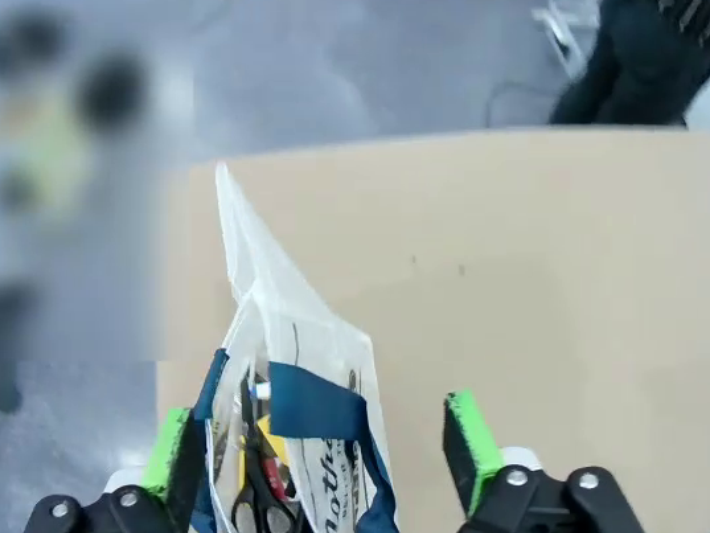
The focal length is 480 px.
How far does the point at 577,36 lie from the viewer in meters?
1.77

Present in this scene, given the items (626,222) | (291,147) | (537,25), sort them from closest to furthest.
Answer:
(626,222) < (291,147) < (537,25)

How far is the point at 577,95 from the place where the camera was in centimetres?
130.9

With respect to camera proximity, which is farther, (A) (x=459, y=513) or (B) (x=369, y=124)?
(B) (x=369, y=124)

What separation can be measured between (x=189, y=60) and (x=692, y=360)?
6.900 ft

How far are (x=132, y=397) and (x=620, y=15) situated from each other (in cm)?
177.5

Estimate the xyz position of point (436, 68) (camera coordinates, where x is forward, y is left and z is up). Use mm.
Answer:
(1832, -338, 810)

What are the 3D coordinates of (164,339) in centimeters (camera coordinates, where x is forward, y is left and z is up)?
(55.3, 23.3, -8.8)

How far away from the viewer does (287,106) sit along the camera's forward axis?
1791mm

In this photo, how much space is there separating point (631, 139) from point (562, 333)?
33.4cm

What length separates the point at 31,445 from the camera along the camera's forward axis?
4.522ft

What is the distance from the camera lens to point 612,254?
57.1cm

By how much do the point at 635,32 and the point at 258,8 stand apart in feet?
5.62

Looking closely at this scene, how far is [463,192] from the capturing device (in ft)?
1.98

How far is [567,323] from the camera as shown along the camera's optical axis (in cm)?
54.4

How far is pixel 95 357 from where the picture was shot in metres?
1.48

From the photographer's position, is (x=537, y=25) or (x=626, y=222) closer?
(x=626, y=222)

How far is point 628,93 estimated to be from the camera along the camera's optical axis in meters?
1.05

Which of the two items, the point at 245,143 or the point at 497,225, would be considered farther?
the point at 245,143

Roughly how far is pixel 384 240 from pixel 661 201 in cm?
41.5

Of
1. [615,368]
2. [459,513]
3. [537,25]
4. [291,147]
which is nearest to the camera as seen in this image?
[459,513]

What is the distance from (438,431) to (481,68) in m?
1.72

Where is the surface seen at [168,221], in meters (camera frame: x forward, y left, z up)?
(0.606, 0.248, 0.061)
